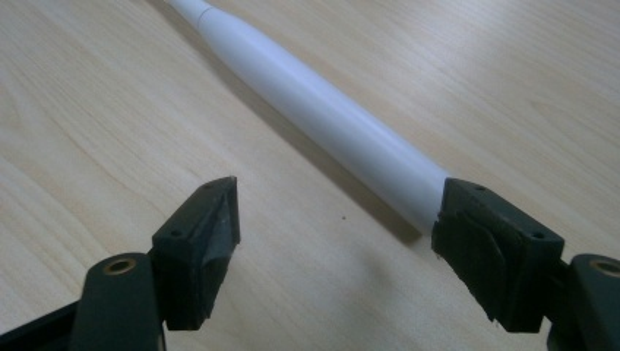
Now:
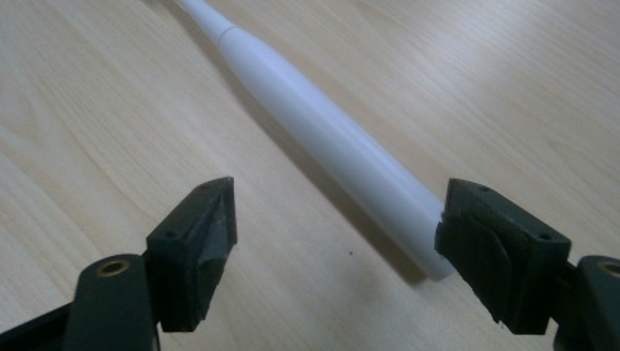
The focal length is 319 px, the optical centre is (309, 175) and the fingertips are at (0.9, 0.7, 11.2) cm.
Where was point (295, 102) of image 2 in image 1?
[277, 74]
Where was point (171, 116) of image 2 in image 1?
[155, 99]
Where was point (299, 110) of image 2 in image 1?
[281, 81]
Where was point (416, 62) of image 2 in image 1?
[395, 35]
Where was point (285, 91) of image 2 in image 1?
[267, 64]
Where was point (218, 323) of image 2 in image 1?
[224, 309]
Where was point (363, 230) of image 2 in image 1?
[354, 195]
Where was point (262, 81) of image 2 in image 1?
[243, 56]
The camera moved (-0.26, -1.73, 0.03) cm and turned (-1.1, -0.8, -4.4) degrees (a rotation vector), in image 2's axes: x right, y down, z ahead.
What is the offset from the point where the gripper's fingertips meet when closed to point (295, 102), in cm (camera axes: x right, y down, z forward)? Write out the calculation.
Same point in image 1: (277, 74)
Lens distortion: small
Without the rotation = (277, 74) rotated by (1.1, 0.8, 4.4) degrees = (289, 65)
Parallax in y = 65 - 102 = -37 px
Pixels from centre = 65 - 175 = -110 px
Depth = (focal length × move down - pixels from centre × move ahead) / parallax = (319 × (-1.73) - (-110) × 0.03) / (-37) = (-551.87 - (-3.3)) / (-37) = -548.57 / (-37) = 14.8 cm
Right of the camera = (x - centre x) × depth / focal length = (295 - 309) × 14.8 / 319 = -0.6 cm
Down from the camera = (y - centre y) × depth / focal length = (102 - 175) × 14.8 / 319 = -3.4 cm
From the fingertips = (right, down, depth) - fingertips = (-0.6, -3.4, 14.8) - (0.9, 0.7, 11.2) = (-1.5, -4.1, 3.6) cm
Between the fingers? no
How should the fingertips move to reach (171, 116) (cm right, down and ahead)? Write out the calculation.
Same point in image 1: (155, 99)
Lens distortion: small
Without the rotation = (155, 99) rotated by (1.1, 0.8, 4.4) degrees = (166, 82)
Parallax in y = 82 - 116 = -34 px
Pixels from centre = 82 - 175 = -93 px
Depth = (focal length × move down - pixels from centre × move ahead) / parallax = (319 × (-1.73) - (-93) × 0.03) / (-34) = (-551.87 - (-2.79)) / (-34) = -549.08 / (-34) = 16.1 cm
Right of the camera = (x - centre x) × depth / focal length = (171 - 309) × 16.1 / 319 = -7.0 cm
Down from the camera = (y - centre y) × depth / focal length = (116 - 175) × 16.1 / 319 = -3.0 cm
From the fingertips = (right, down, depth) - fingertips = (-7.0, -3.0, 16.1) - (0.9, 0.7, 11.2) = (-7.9, -3.7, 4.9) cm
Between the fingers? no
